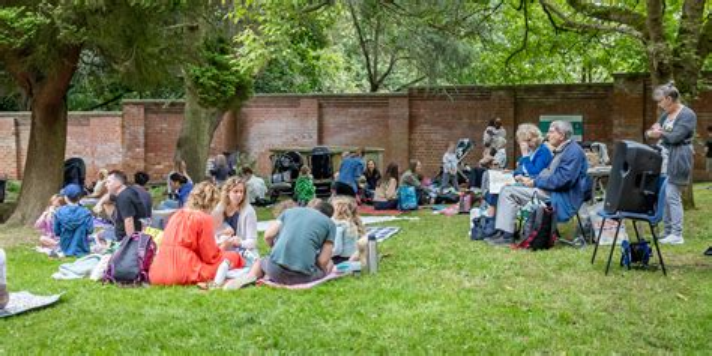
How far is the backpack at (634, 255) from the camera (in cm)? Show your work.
Endpoints: (621, 253), (652, 253)
Real span ≈ 30.2 cm
Span in pixels = 652 - 621 = 31 px
Focal length ≈ 870 px
Distance from the camera = focal length × real span / span in pixels = 870 × 30.2 / 31 = 847.5 cm
